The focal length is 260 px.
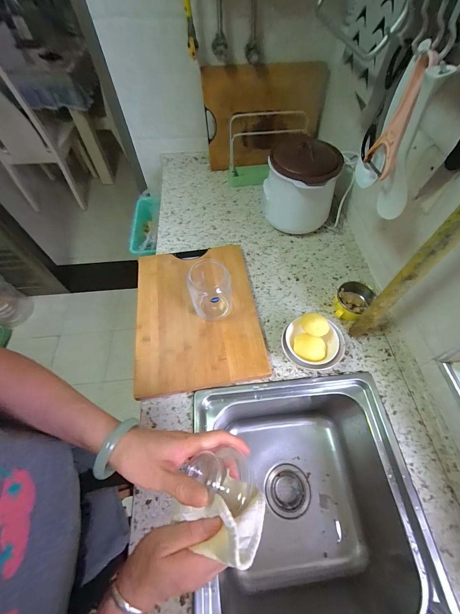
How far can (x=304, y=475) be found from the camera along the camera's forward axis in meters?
0.644

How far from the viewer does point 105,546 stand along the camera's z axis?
0.349 metres

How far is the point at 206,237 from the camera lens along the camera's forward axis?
811 mm

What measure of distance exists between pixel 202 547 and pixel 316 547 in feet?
1.637

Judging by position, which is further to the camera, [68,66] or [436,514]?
[68,66]

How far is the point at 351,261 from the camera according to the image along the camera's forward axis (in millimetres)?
738

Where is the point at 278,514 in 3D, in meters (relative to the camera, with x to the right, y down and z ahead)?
(0.118, 0.497, 0.604)

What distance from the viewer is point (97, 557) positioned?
337 millimetres

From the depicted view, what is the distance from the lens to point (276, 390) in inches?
21.86

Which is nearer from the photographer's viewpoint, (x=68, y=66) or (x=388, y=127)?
(x=388, y=127)

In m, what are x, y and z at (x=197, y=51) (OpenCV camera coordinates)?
(-0.087, -0.713, 0.729)

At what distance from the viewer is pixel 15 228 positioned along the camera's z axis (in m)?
1.323

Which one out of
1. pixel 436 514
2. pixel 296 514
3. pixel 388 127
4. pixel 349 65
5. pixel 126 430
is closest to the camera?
pixel 126 430

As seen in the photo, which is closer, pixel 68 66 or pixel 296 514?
pixel 296 514

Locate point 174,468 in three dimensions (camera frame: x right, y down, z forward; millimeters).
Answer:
(-57, 170, 273)

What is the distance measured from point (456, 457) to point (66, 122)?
2.554 m

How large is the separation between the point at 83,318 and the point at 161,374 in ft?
4.054

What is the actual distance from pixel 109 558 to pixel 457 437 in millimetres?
594

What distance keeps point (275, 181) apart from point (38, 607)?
2.622ft

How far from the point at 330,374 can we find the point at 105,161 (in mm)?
2295

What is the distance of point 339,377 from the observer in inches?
22.01

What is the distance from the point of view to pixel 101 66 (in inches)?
31.49

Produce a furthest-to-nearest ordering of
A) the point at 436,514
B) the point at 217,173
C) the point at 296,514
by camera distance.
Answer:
the point at 217,173 > the point at 296,514 > the point at 436,514
